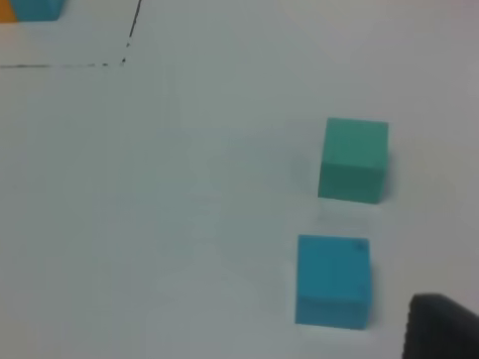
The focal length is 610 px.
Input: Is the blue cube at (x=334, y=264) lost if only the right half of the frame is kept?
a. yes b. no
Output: b
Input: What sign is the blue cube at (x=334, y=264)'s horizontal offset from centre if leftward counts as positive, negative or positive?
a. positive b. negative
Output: b
